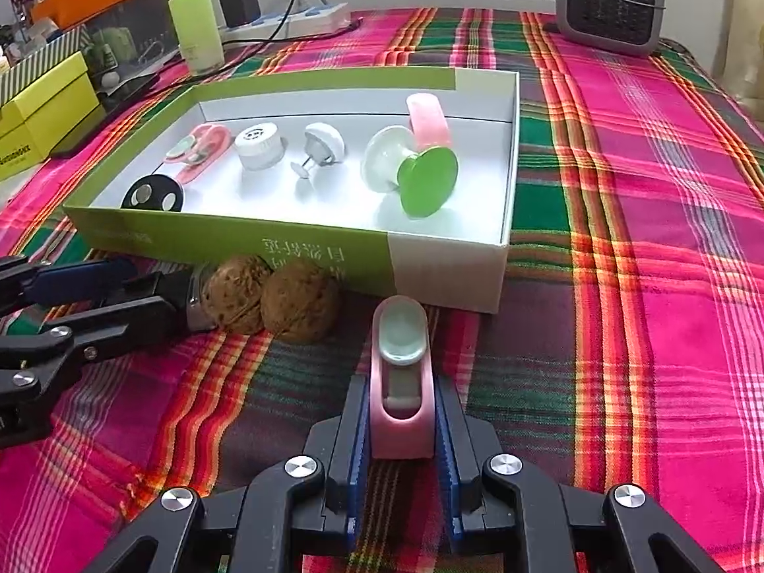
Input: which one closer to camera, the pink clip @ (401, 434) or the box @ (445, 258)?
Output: The pink clip
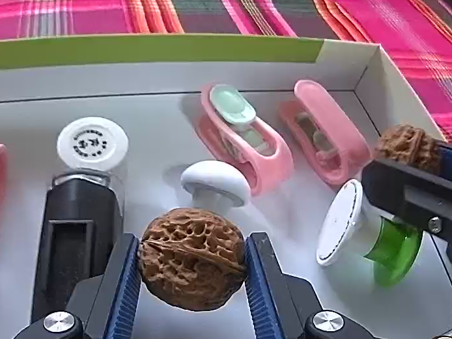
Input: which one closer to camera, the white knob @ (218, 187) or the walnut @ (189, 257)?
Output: The walnut
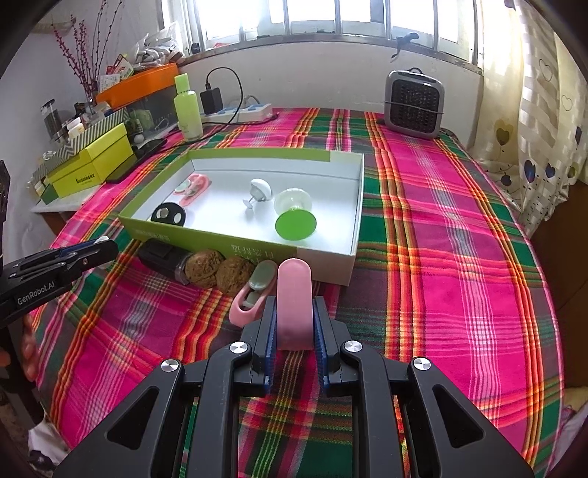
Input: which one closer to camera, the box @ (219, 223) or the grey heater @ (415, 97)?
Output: The box
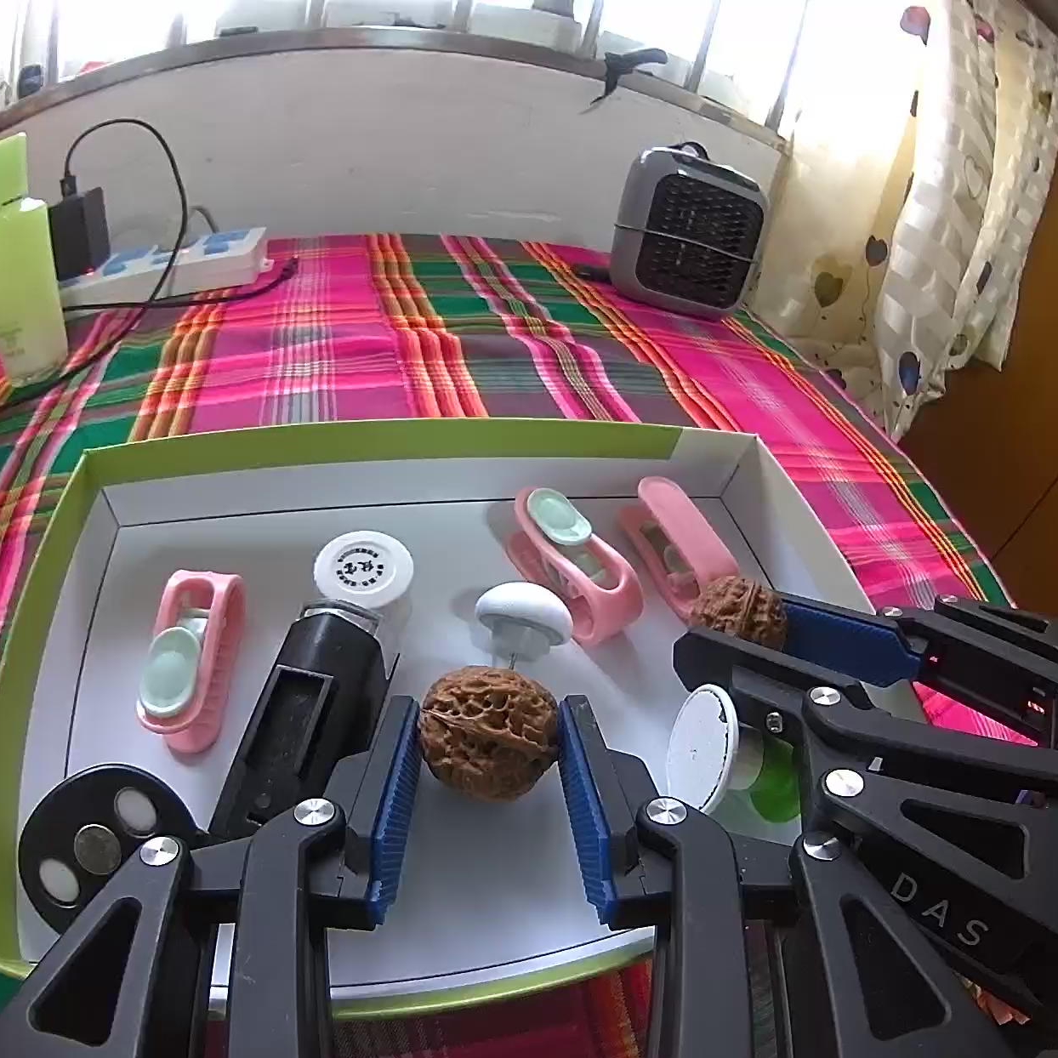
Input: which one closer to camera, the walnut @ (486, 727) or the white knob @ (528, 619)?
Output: The walnut
